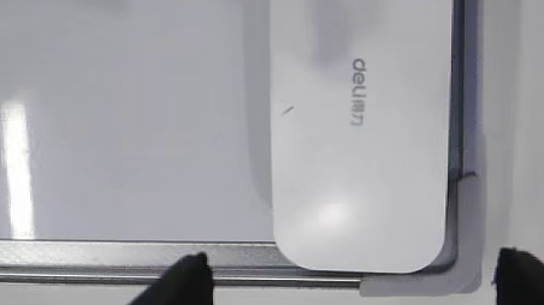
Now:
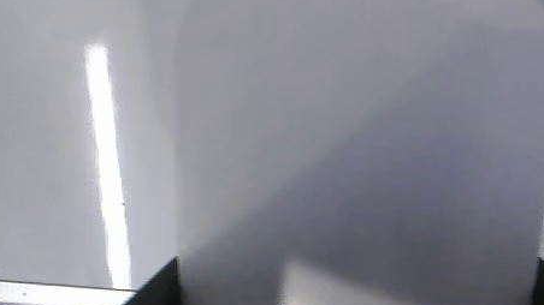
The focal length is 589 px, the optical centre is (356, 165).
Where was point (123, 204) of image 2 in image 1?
[22, 151]
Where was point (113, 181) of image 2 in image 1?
[13, 128]
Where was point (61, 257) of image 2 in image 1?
out of view
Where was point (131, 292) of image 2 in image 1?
[28, 241]
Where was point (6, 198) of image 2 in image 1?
out of view
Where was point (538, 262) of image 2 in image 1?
on the gripper
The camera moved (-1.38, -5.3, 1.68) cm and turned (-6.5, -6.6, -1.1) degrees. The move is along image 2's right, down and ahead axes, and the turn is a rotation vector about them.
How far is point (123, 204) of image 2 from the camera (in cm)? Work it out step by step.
Match in image 1: (22, 151)
Lens distortion: small
Without the rotation = (22, 151) rotated by (6.5, 6.6, 1.1) degrees = (105, 81)
Parallax in y = 81 - 204 = -123 px
Pixels from centre = 81 - 165 = -84 px
Depth = (focal length * move down - pixels from centre * move ahead) / parallax = (589 * (-5.3) - (-84) * 1.68) / (-123) = (-3121.7 - (-141.12)) / (-123) = -2980.58 / (-123) = 24.2 cm
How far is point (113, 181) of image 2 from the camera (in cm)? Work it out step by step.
Match in image 1: (13, 128)
Lens distortion: small
Without the rotation = (13, 128) rotated by (6.5, 6.6, 1.1) degrees = (96, 58)
Parallax in y = 58 - 181 = -123 px
Pixels from centre = 58 - 165 = -107 px
Depth = (focal length * move down - pixels from centre * move ahead) / parallax = (589 * (-5.3) - (-107) * 1.68) / (-123) = (-3121.7 - (-179.76)) / (-123) = -2941.94 / (-123) = 23.9 cm
